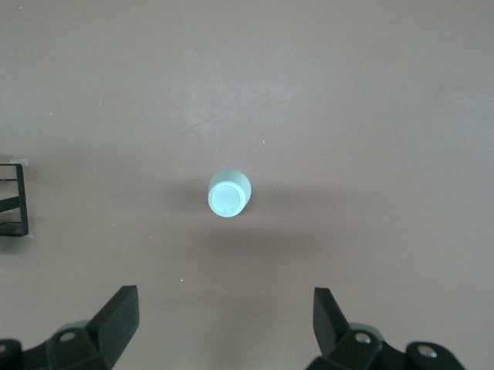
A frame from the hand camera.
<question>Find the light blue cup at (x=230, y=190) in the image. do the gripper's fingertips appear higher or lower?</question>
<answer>lower</answer>
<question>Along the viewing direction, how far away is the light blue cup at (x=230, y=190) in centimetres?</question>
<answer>44.6cm</answer>
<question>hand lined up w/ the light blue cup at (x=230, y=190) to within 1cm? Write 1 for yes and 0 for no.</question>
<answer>0</answer>
